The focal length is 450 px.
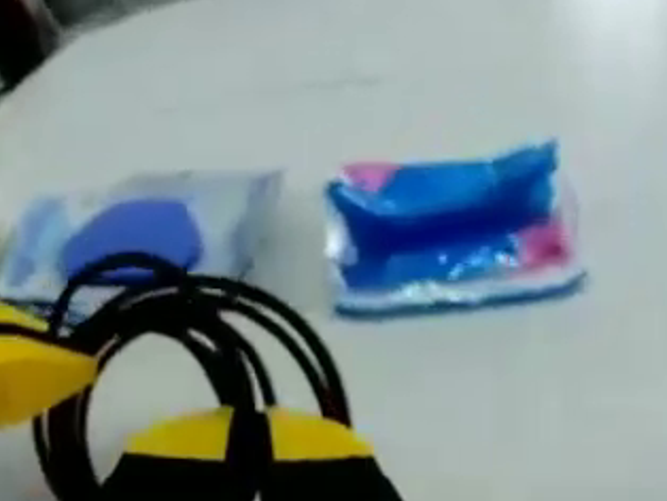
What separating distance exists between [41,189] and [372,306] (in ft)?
1.173

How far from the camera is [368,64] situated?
41.6cm

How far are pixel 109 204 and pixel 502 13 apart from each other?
0.474 meters

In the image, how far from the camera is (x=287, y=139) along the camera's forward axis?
34.5cm

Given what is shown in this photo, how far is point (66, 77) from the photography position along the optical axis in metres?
0.658

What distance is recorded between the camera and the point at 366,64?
0.417 meters

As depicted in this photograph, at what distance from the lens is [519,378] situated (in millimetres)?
181

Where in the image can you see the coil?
[179, 353]

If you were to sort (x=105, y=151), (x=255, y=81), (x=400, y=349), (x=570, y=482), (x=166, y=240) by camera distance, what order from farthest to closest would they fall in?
(x=255, y=81)
(x=105, y=151)
(x=166, y=240)
(x=400, y=349)
(x=570, y=482)

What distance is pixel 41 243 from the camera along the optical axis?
28.6 centimetres

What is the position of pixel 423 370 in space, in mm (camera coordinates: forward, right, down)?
(194, 42, 53)

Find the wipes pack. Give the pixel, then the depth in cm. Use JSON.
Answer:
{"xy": [147, 230], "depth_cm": 27.7}

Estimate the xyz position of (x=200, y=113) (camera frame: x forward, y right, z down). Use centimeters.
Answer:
(41.3, -12.8, -13.5)

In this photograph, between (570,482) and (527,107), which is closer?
(570,482)

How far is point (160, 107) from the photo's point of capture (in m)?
0.447

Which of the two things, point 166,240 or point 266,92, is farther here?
point 266,92

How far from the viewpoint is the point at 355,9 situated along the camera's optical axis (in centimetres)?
54.8

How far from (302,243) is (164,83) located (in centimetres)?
36.1

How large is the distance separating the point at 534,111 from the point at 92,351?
329mm
